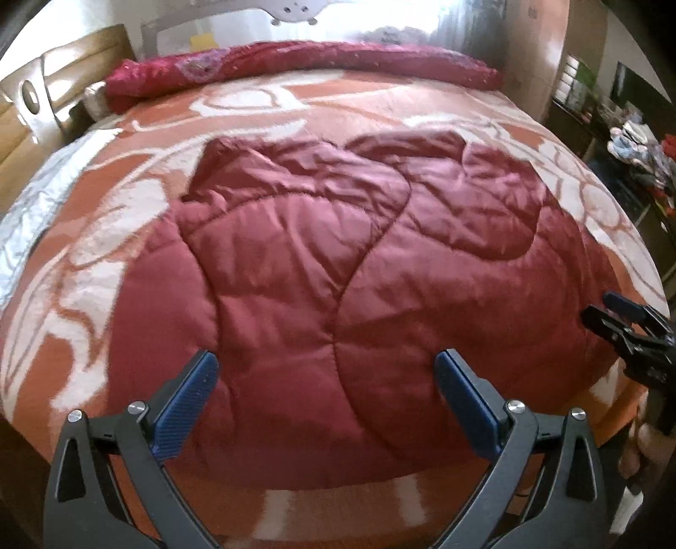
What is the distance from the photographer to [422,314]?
0.12m

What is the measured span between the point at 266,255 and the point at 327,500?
0.607ft

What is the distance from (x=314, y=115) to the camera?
1.576 feet

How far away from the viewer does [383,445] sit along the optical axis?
0.10 m

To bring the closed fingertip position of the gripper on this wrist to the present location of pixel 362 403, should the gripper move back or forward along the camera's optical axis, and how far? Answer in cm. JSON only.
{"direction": "back", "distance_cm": 2.7}

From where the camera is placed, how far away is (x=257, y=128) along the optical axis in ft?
1.48

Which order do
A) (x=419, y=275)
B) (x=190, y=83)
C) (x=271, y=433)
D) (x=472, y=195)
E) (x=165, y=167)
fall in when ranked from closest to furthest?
(x=271, y=433) < (x=419, y=275) < (x=472, y=195) < (x=165, y=167) < (x=190, y=83)

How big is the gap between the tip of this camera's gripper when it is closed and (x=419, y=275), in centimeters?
6.4

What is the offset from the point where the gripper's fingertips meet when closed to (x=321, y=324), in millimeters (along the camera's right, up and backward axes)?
(-2, 13, 11)

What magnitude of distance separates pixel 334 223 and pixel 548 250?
0.578 ft

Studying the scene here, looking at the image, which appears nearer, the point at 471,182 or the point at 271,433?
the point at 271,433

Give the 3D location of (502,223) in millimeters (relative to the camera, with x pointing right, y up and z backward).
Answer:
(132, 40, -159)

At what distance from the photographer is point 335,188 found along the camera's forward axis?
0.595ft

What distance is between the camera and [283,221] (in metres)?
0.16

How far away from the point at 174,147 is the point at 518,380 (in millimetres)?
624

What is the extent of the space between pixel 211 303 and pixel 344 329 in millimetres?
72

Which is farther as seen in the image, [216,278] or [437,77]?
[437,77]

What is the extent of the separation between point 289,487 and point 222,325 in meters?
0.09

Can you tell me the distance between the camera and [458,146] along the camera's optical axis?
0.753 ft

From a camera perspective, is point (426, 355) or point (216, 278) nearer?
point (426, 355)

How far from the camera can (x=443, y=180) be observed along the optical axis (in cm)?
18.3

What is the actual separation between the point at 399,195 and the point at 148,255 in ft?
0.61

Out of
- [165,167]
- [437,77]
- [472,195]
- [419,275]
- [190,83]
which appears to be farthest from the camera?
[437,77]

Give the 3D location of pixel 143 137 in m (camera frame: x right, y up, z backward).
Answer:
(-0.471, 0.360, -0.482)

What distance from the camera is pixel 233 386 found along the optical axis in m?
0.11

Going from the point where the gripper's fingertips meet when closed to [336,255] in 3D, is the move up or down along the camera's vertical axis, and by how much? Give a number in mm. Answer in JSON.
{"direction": "up", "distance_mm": 47}

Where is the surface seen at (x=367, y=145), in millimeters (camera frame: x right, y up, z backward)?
(43, 136, -242)
